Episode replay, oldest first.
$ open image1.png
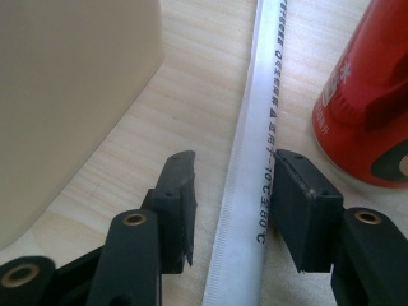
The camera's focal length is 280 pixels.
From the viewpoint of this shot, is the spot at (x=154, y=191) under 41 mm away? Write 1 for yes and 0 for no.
0

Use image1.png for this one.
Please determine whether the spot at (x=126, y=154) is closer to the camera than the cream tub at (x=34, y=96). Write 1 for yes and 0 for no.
0

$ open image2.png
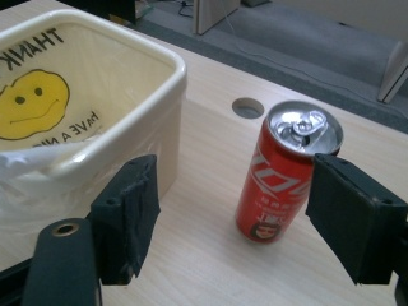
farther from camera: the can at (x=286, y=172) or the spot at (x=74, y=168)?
can at (x=286, y=172)

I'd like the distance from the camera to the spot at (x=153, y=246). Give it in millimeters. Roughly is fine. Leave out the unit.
280

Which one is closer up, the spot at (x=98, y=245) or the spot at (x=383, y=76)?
spot at (x=98, y=245)

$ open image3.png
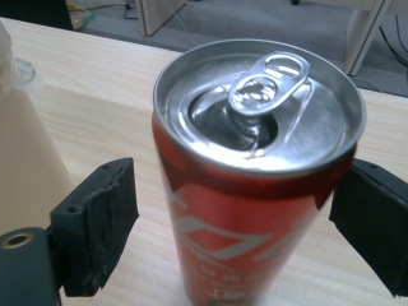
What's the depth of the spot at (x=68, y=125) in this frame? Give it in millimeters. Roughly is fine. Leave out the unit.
276

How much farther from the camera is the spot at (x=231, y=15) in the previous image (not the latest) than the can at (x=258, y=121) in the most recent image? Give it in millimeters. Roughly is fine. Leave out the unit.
1944

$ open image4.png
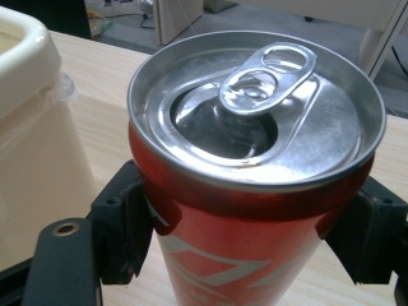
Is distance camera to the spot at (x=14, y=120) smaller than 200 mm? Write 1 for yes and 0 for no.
1

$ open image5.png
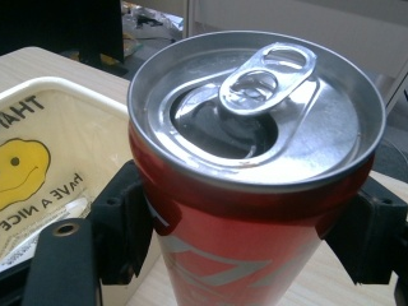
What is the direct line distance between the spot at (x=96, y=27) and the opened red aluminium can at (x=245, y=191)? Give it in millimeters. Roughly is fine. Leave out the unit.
1666

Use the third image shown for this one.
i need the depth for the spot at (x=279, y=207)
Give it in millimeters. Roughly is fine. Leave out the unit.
64

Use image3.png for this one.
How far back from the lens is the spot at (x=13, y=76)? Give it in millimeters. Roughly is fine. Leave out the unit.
118

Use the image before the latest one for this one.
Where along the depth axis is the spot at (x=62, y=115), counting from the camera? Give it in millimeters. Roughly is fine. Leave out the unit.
142

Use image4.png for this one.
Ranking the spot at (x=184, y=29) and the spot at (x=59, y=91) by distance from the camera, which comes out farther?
spot at (x=184, y=29)

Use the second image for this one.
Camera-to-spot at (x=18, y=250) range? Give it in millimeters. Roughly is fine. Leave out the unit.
270

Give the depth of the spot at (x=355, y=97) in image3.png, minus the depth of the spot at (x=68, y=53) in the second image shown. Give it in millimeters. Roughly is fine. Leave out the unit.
-219

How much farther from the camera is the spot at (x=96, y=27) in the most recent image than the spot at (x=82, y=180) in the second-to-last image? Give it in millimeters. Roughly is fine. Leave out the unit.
1290

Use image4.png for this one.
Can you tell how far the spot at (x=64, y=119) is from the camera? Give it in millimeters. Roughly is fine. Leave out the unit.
144

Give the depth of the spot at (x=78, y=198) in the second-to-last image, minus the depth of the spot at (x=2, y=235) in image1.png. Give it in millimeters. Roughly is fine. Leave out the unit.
79

